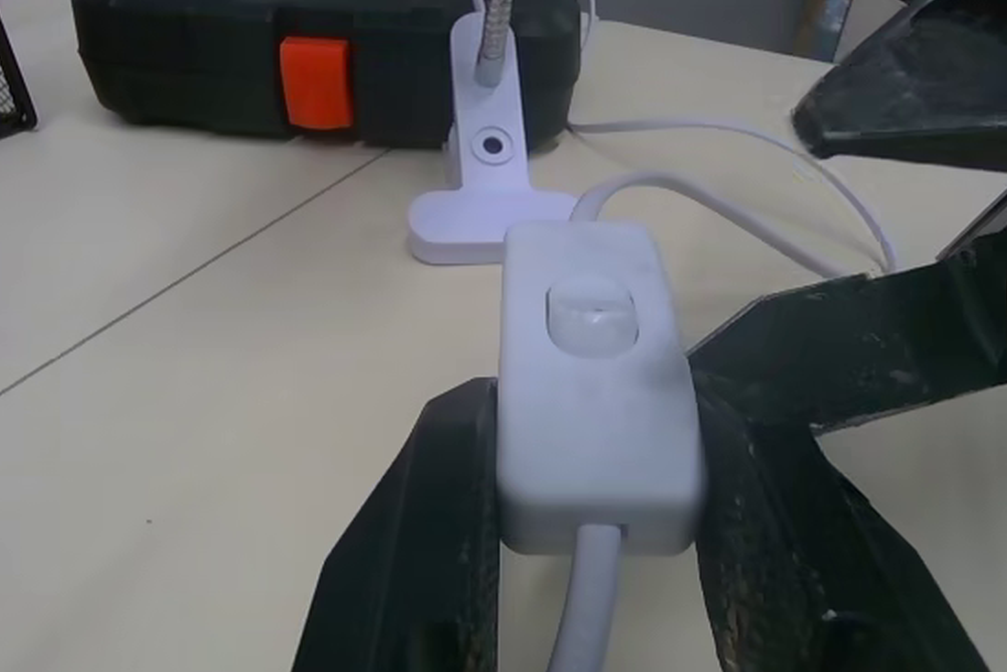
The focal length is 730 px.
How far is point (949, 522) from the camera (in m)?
0.20
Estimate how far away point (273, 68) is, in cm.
33.5
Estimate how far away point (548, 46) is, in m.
0.32
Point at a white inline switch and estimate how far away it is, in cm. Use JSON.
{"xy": [595, 398], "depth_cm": 8.5}
